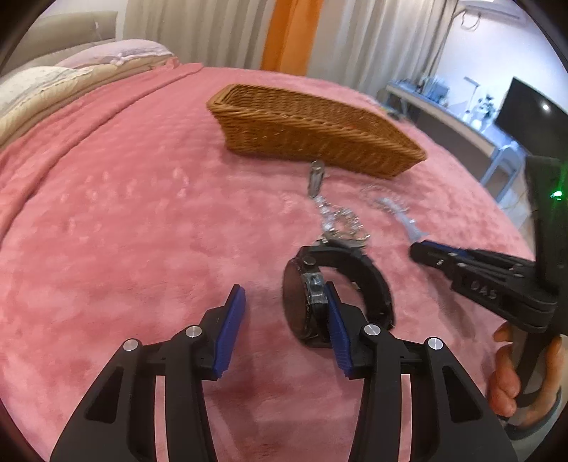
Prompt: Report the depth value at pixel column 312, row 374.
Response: Roughly 0.101 metres.

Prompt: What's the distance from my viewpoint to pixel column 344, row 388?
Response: The depth is 0.097 metres.

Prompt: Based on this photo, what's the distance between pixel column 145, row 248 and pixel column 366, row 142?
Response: The distance is about 0.232 metres.

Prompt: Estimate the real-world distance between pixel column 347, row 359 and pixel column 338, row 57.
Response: They're about 2.250 metres apart.

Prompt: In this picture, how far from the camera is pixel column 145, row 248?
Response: It's about 0.132 metres away.

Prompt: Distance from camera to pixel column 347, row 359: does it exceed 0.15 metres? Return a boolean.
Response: false

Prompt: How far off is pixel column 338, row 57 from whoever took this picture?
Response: Looks like 1.477 metres.

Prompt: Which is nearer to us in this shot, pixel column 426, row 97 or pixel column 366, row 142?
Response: Should be pixel column 366, row 142.

